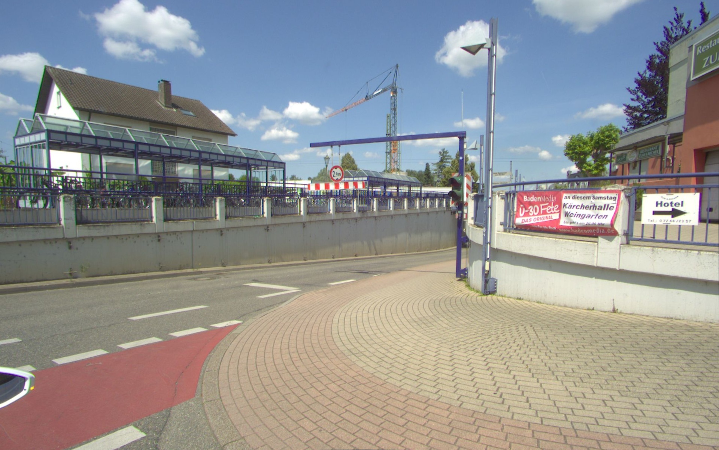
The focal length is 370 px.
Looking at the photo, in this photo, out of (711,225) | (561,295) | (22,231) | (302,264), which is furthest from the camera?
(302,264)

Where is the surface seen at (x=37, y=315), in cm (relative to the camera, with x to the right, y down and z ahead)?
(-584, 146, 665)

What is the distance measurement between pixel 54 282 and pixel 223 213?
5.92 m

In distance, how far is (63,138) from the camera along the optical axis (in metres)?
12.3

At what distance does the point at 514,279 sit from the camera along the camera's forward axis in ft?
23.9

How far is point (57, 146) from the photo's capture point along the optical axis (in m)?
14.6

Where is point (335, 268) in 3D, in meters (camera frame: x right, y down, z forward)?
(-1.14, 1.64, 17.14)

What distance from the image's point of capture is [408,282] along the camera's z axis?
11.4 meters

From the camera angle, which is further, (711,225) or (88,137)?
(88,137)

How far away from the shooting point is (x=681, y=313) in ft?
15.9

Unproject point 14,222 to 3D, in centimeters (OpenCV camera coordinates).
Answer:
(-893, -25, 951)

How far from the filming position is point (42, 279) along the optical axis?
9.95 meters

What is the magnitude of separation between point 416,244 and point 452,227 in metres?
11.2

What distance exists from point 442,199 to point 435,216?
3326 mm

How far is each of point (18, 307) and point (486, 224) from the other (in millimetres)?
9566

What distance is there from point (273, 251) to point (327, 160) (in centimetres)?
1384

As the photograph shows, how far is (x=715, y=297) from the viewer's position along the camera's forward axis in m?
4.61

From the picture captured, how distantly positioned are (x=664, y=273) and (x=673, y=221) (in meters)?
0.69

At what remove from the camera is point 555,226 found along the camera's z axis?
6269mm

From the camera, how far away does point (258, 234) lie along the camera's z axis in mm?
16514

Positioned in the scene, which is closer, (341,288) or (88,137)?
(341,288)

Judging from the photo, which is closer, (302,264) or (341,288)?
(341,288)

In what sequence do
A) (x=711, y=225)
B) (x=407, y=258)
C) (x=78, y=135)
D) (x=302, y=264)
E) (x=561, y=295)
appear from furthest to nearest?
(x=407, y=258) → (x=302, y=264) → (x=78, y=135) → (x=561, y=295) → (x=711, y=225)
